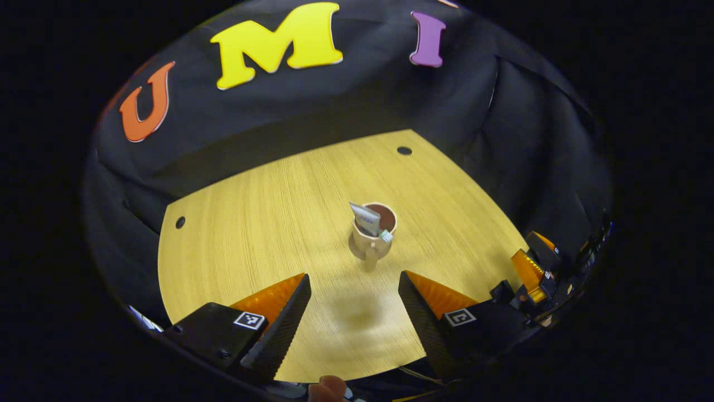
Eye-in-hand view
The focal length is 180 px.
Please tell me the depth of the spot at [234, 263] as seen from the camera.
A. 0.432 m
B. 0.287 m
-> B
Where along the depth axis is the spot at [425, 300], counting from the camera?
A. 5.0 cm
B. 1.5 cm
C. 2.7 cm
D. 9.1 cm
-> D
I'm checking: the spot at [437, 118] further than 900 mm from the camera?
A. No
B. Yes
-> A
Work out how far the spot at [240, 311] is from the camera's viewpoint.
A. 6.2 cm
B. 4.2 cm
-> A
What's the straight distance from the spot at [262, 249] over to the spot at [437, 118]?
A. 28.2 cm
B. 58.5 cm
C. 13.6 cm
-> B
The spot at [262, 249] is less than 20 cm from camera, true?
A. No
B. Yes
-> A
